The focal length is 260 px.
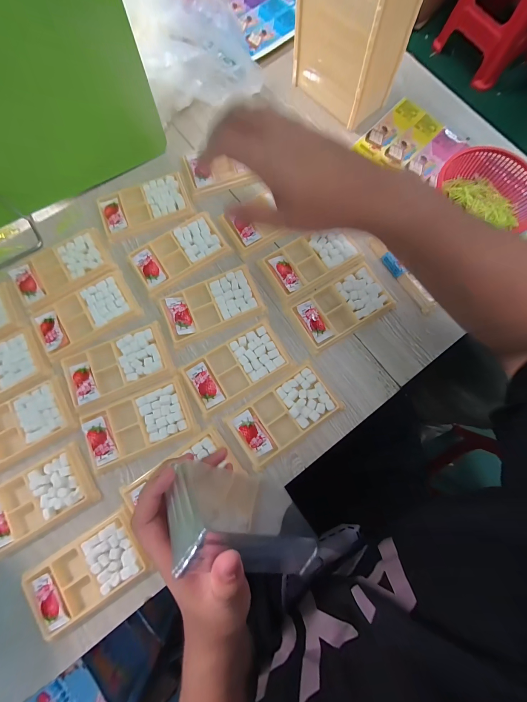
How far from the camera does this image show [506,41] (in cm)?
129.1

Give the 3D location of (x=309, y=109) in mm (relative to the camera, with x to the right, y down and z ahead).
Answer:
(78, -409, 445)

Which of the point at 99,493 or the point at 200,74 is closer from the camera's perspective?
the point at 99,493

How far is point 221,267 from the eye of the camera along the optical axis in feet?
1.267

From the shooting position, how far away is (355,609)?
228 mm

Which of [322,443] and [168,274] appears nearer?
[322,443]

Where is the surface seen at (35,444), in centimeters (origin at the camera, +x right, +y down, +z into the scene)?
(-29.0, 12.0, 33.4)

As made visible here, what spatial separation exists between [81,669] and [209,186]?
765 millimetres

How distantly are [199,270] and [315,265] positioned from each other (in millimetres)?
169

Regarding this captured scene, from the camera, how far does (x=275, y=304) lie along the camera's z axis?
37.3cm

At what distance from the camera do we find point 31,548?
12.63 inches

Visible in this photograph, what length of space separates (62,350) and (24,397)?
7.7cm

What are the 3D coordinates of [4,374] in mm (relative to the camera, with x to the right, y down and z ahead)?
(-344, 31, 349)

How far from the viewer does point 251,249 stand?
381 mm

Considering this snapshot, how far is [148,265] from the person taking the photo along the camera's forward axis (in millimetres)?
376

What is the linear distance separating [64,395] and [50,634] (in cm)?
26.8

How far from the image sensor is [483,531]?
10.50 inches

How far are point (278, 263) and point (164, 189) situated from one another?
0.212 m

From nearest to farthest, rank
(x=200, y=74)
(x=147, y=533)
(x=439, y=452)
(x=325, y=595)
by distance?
(x=147, y=533) < (x=325, y=595) < (x=200, y=74) < (x=439, y=452)

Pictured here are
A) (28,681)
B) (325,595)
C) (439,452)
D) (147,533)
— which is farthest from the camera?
(439,452)

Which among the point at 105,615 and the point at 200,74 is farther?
the point at 200,74

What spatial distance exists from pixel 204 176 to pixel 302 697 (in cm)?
58.4

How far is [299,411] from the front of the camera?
0.334m
